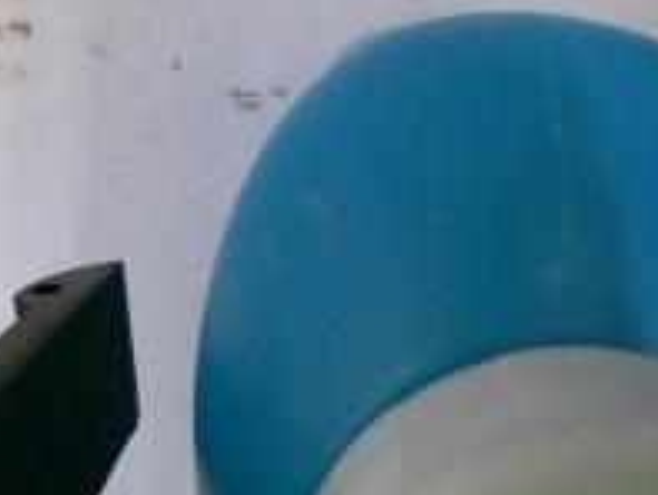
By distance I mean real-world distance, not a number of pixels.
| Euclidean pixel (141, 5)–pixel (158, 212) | 5.8 cm. |
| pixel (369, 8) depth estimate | 20.4 cm. |
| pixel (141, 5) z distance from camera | 20.6 cm. |
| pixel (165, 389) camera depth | 23.3 cm. |
